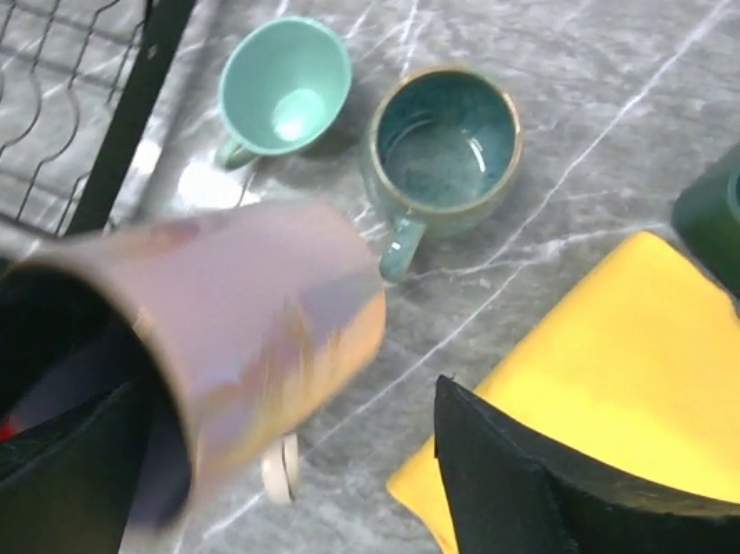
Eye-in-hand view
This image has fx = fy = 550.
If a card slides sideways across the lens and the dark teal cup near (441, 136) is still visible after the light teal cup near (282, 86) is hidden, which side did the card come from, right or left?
left
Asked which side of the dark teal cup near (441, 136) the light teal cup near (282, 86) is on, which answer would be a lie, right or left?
right
